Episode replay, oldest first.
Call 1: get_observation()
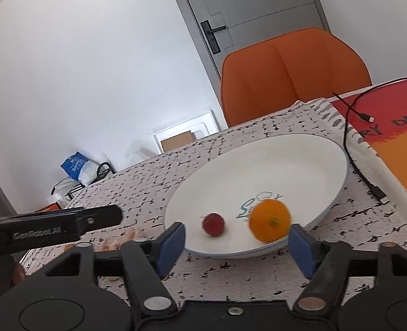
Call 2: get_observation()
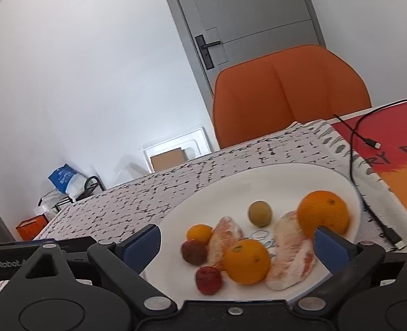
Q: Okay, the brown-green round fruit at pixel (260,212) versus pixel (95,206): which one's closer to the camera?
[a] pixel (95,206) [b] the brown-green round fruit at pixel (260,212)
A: b
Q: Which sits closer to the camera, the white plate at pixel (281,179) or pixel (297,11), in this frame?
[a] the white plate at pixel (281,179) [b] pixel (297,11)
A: a
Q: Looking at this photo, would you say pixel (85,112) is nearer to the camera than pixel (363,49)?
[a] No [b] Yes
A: a
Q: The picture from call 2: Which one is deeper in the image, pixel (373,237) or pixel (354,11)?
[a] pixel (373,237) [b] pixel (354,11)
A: b
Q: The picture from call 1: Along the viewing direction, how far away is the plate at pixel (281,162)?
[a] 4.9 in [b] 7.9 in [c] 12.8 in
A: c
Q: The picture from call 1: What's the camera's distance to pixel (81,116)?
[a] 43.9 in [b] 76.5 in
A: b
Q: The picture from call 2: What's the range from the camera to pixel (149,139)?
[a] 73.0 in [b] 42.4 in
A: a
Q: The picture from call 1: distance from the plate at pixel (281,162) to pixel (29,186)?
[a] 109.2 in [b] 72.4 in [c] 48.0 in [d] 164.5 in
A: a
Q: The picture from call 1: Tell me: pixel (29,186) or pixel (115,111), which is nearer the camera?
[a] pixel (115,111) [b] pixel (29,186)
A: a
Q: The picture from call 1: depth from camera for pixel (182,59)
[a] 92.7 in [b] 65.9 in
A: b
